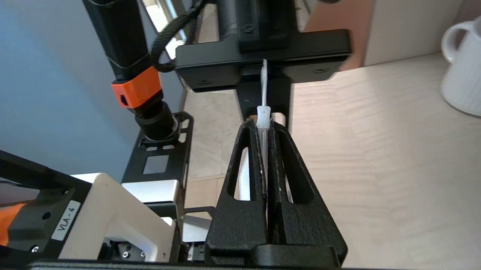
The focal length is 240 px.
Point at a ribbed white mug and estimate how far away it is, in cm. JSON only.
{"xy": [461, 81], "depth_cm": 30.2}
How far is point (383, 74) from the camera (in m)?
0.40
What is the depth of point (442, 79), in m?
0.36
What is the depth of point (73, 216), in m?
0.25
